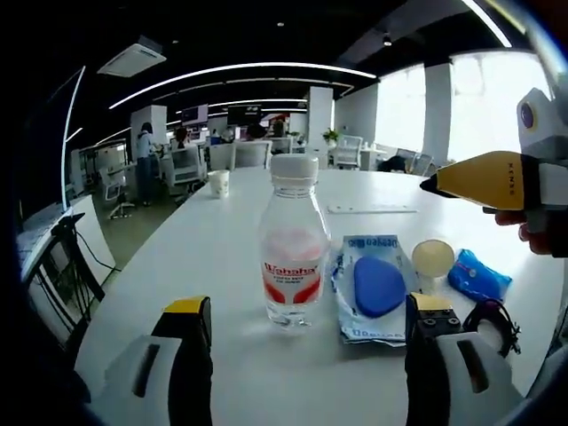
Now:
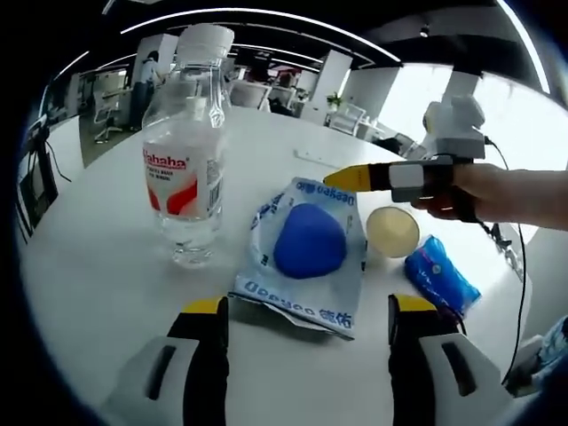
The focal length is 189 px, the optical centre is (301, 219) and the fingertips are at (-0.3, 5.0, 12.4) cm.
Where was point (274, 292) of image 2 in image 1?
[371, 331]
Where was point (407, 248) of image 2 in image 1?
[447, 265]
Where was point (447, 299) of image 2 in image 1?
[487, 293]
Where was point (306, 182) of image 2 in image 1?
[356, 238]
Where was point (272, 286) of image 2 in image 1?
[367, 327]
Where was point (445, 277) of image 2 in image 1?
[481, 276]
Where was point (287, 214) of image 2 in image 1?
[352, 270]
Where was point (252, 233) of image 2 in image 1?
[337, 295]
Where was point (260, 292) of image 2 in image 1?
[363, 334]
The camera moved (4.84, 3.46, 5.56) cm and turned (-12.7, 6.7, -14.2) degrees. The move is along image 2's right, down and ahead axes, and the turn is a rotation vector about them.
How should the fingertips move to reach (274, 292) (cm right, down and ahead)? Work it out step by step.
In image 1: (371, 331)
Lens distortion: too large to triangulate
Depth by eye ~ 14.2 cm
Right of the camera ~ -2.2 cm
Down from the camera ~ 5.9 cm
Offset = (right, down, depth) - fingertips = (-2.2, 5.9, 14.2) - (-0.3, 5.0, 12.4) = (-1.9, 0.9, 1.8) cm
If I closed now, would that point be between the fingertips? no
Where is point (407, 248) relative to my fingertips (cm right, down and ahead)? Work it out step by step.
In image 1: (447, 265)
Lens distortion: too large to triangulate
Depth by eye ~ 21.0 cm
Right of the camera ~ 13.4 cm
Down from the camera ~ 3.6 cm
Offset = (right, down, depth) - fingertips = (13.4, 3.6, 21.0) - (-0.3, 5.0, 12.4) = (13.7, -1.4, 8.6) cm
If I closed now, would that point be between the fingertips? no
